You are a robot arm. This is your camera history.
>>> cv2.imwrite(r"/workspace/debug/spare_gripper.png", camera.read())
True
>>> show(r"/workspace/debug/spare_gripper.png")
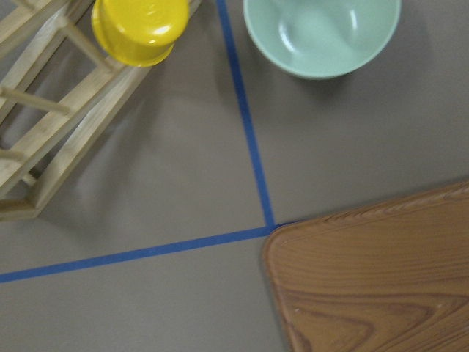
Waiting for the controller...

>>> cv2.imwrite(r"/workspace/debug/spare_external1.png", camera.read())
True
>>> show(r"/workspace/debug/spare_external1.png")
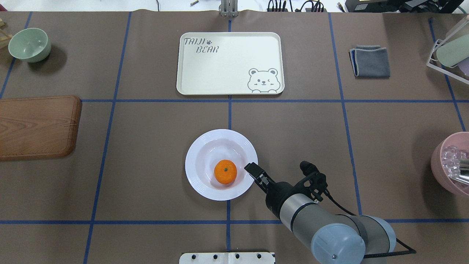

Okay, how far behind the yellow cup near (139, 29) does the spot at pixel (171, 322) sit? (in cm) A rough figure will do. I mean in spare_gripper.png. 10
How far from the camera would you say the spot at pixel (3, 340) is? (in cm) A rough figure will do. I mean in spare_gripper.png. 39
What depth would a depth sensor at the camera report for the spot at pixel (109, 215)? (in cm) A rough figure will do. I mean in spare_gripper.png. 38
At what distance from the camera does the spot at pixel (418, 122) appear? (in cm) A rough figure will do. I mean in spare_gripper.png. 34
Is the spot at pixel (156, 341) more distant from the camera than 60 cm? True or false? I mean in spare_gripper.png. false
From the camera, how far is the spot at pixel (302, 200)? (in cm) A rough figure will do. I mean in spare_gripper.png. 35
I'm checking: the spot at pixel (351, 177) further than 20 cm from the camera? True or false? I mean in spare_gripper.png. true
